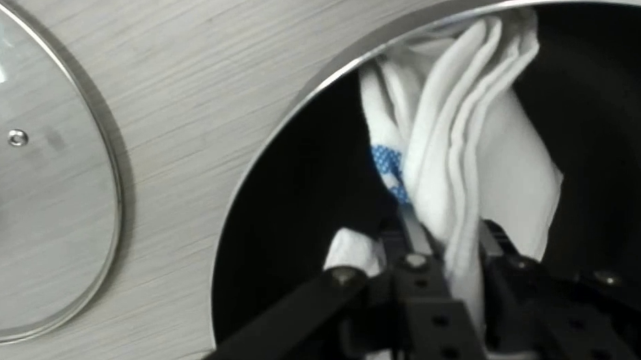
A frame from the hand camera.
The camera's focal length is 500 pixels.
The distance from the camera to the white cloth seen at (452, 142) minus the distance to the point at (599, 356) comes out to 6.8 centimeters.
